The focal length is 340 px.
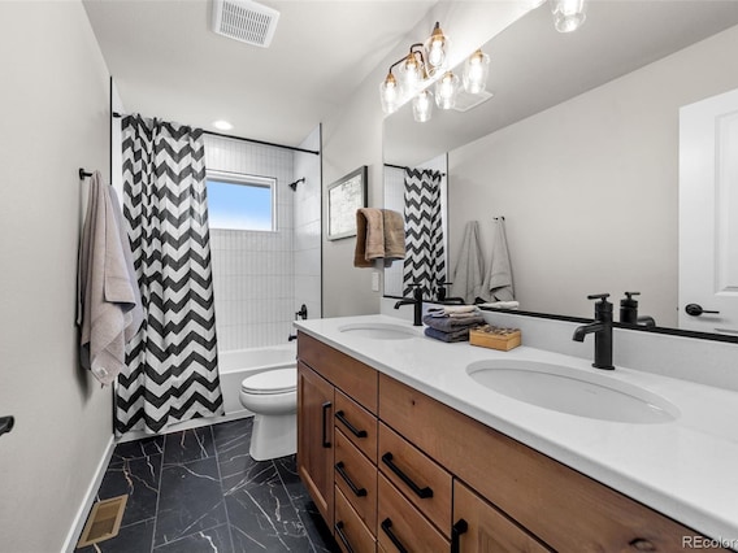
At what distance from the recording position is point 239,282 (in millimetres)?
3186

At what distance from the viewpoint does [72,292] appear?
135cm

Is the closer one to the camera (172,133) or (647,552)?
(647,552)

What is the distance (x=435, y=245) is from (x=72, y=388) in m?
1.72

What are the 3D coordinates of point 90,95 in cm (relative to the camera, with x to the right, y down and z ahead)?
(-142, -92, 162)

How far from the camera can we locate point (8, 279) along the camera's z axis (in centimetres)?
86

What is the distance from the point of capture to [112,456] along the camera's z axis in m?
2.02

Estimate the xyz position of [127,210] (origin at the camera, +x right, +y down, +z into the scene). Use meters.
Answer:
(-1.71, -0.46, 2.27)

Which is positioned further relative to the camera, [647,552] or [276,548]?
[276,548]

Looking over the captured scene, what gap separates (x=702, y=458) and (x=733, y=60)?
83cm

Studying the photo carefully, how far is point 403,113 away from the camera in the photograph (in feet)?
6.00

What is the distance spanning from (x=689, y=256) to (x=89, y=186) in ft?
7.61

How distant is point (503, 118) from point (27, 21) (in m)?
1.59

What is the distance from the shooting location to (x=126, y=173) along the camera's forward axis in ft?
7.54

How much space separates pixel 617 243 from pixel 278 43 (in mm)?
1874

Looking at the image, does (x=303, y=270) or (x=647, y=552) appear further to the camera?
(x=303, y=270)

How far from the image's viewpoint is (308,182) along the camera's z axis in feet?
10.1

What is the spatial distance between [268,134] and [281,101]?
63cm

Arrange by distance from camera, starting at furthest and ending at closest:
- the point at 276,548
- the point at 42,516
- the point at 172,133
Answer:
the point at 172,133 > the point at 276,548 > the point at 42,516

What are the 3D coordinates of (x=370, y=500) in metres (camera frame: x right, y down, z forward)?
(0.00, 0.70, 1.04)

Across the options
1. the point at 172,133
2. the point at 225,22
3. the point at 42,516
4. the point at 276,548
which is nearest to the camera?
the point at 42,516

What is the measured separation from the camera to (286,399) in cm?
198

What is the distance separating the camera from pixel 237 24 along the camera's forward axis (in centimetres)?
163
